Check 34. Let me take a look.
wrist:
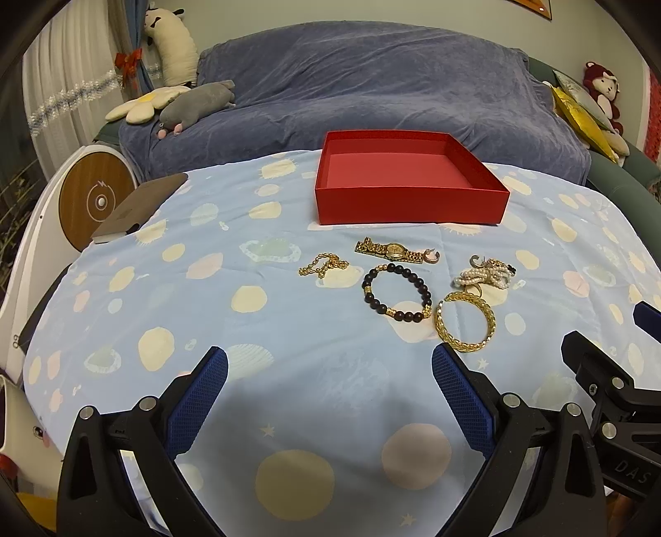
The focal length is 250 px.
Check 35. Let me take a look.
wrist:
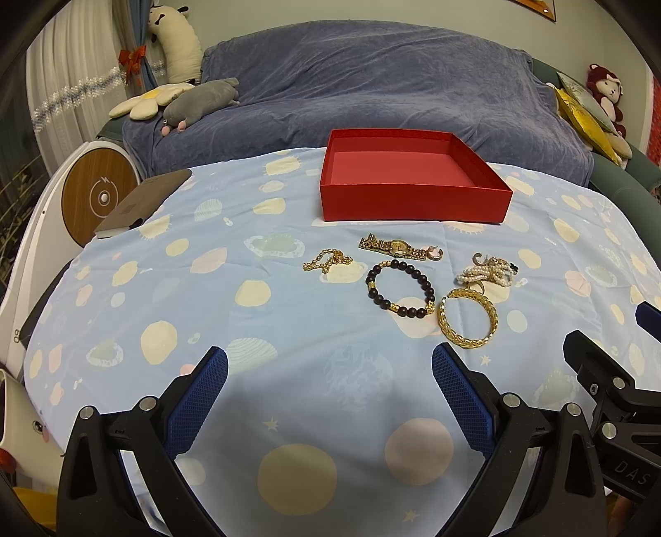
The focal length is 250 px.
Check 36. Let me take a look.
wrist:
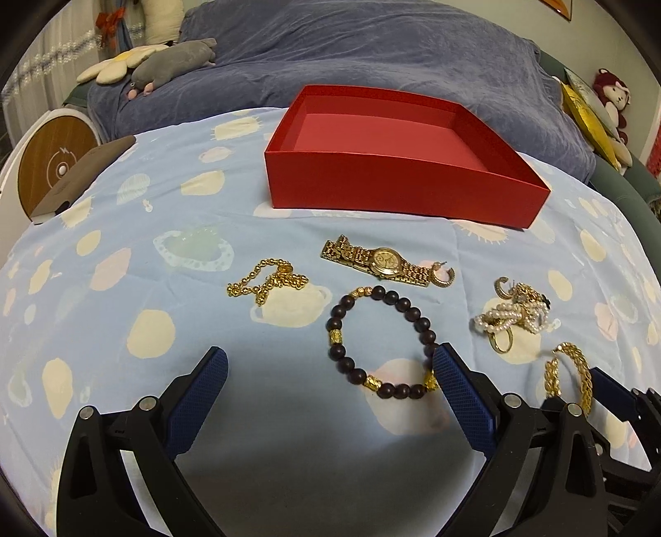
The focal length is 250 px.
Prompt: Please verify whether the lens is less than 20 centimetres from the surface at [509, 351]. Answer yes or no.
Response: Yes.

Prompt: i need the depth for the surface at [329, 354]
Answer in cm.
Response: 12.5 centimetres.

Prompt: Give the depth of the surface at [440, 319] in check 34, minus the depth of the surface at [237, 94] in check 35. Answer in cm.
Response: -88.0 centimetres.

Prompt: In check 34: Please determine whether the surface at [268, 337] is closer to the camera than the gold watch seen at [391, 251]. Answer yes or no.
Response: Yes.

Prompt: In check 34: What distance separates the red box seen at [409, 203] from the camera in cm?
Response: 27.2 centimetres.

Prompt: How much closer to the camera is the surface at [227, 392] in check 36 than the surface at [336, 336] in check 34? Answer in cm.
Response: 8.9 centimetres.

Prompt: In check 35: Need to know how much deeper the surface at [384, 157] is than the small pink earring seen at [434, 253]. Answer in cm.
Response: 17.1 centimetres.

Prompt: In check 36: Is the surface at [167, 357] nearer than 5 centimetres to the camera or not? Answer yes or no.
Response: No.

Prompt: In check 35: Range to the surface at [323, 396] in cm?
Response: 16.4 centimetres.

